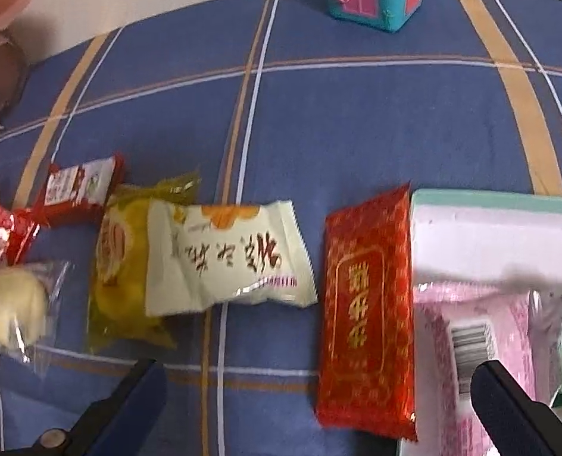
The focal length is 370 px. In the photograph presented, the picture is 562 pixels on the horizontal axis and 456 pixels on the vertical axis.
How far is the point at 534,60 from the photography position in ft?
0.789

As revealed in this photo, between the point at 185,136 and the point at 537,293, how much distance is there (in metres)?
0.256

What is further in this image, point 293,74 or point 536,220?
point 293,74

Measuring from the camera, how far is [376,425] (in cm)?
13.7

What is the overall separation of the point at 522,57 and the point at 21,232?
0.453m

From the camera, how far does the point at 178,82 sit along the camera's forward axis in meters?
0.300

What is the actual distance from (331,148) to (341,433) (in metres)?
0.173

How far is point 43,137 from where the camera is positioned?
0.324 m

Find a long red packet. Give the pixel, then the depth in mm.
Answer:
(365, 310), 163 mm

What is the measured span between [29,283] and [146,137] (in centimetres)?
14.6

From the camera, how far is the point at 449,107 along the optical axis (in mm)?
233

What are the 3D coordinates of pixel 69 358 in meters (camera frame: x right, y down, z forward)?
(-0.148, 0.087, 0.212)

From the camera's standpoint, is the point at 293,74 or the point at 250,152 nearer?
the point at 250,152

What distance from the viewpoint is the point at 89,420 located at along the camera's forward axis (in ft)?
0.229

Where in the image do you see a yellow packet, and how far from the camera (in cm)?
[125,274], 18.0 cm

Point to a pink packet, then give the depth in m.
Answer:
(461,431), 0.125 m

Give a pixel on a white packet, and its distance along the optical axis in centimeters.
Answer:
(232, 265), 18.7 centimeters

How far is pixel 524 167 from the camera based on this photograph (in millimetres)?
203

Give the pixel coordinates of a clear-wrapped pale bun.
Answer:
[11,310]

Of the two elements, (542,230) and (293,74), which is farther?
(293,74)

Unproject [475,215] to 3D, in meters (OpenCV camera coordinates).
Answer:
(0.110, -0.008, 0.187)

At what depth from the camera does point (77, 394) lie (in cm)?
20.0
